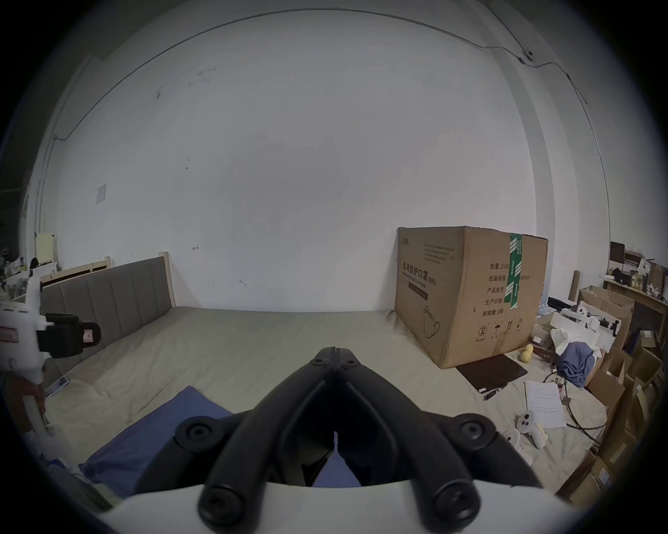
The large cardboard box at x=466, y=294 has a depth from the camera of 0.53m.
